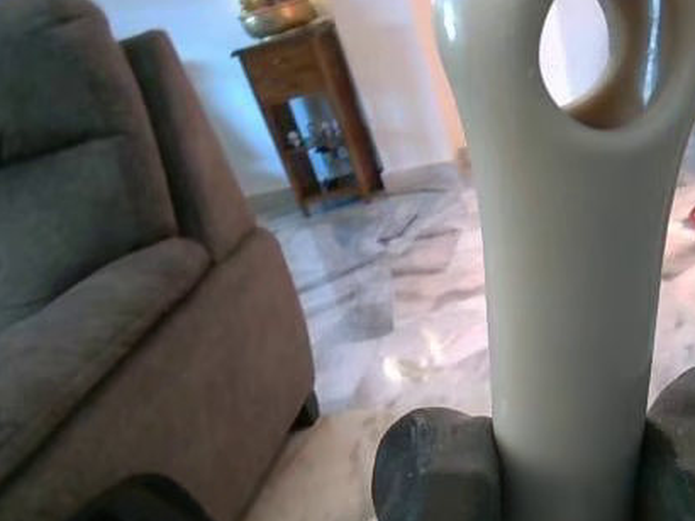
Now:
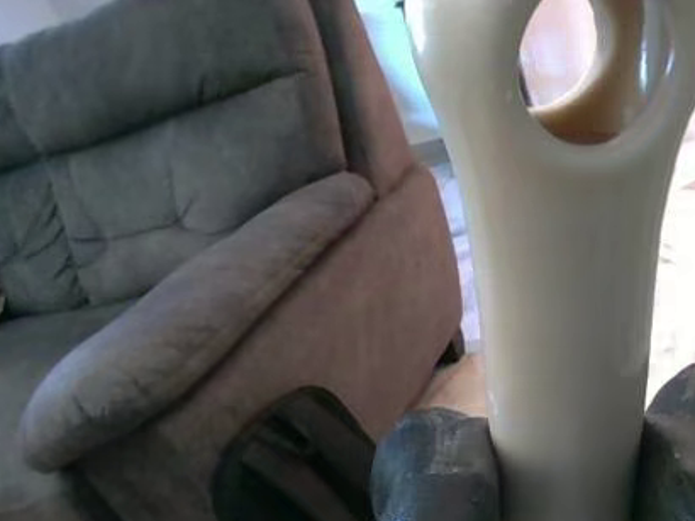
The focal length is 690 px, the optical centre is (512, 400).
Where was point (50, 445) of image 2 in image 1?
out of view
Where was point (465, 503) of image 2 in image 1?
on the gripper
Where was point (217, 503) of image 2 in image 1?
out of view
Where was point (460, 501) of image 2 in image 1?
on the gripper
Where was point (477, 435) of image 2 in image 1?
on the gripper
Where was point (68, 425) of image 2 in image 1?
out of view
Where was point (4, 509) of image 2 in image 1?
out of view
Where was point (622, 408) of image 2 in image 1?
on the gripper
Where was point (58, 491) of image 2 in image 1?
out of view
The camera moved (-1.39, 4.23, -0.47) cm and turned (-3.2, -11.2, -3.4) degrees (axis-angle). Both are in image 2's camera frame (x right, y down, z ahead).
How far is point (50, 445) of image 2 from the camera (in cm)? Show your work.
Match in image 1: out of view, so can't triangulate
Depth by eye ≈ 84.5 cm
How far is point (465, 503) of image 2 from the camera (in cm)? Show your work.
Match in image 1: it moves with the camera, so can't triangulate
Depth by eye ≈ 7.2 cm
